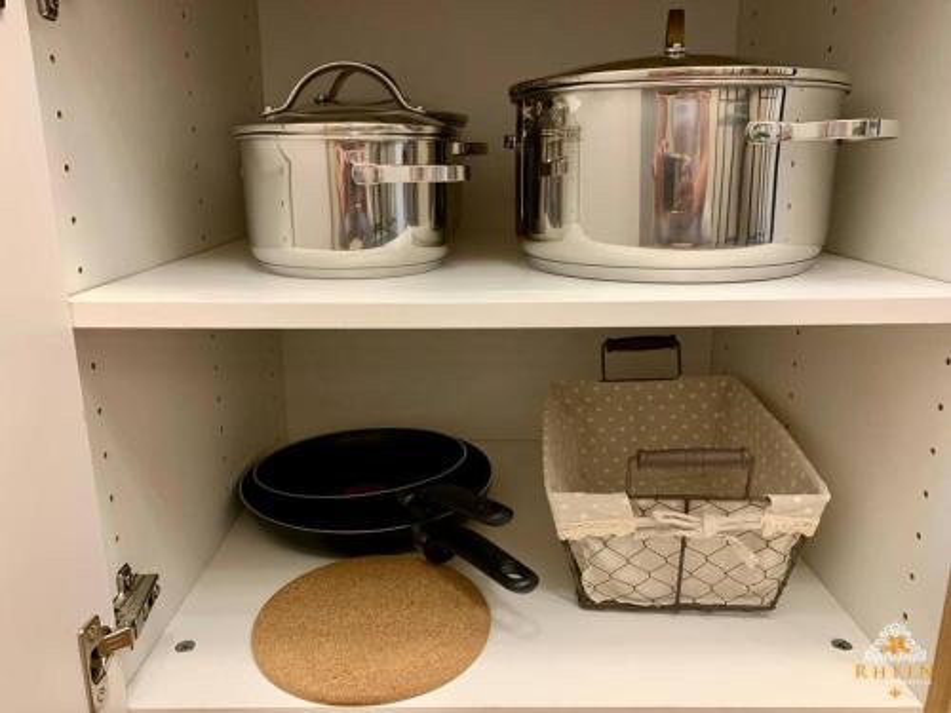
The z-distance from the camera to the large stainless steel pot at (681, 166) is 33.9 inches.
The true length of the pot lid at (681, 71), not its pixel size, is 9.6 inches.
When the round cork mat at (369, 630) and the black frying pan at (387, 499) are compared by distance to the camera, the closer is the round cork mat.
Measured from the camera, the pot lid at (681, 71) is 33.3 inches away.
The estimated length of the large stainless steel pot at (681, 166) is 11.1 inches.
